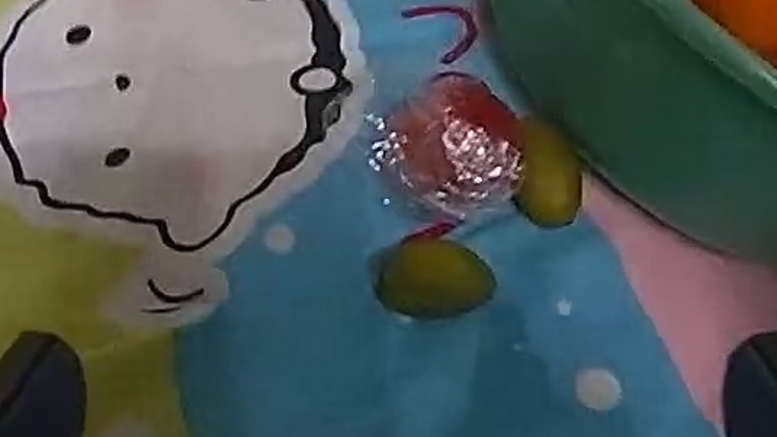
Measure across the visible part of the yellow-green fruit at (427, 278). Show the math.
Actual size ≈ 2.8 cm
Endpoints: (376, 278), (494, 278)
Size in pixels = 494 - 376 = 118 px
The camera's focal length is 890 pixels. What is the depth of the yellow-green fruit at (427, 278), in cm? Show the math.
Depth = focal length × actual size / size in pixels = 890 × 2.8 / 118 = 21.1 cm
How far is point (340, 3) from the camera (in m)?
0.27
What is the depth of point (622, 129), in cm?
21.8
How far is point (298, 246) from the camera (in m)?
0.21
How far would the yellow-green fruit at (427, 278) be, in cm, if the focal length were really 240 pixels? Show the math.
Depth = focal length × actual size / size in pixels = 240 × 2.8 / 118 = 5.7 cm
